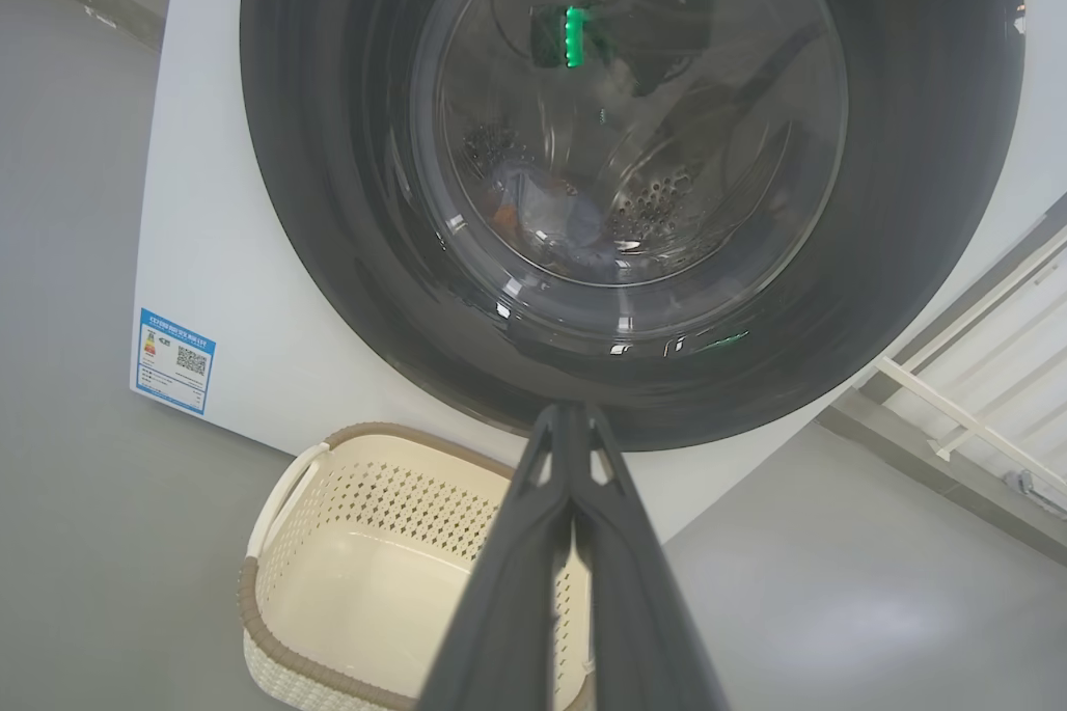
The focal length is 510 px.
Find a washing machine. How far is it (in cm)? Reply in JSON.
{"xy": [749, 146], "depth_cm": 35.4}
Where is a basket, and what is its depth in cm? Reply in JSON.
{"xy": [376, 517], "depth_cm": 52.6}
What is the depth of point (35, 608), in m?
0.346
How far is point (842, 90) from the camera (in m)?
0.305
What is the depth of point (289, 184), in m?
0.333
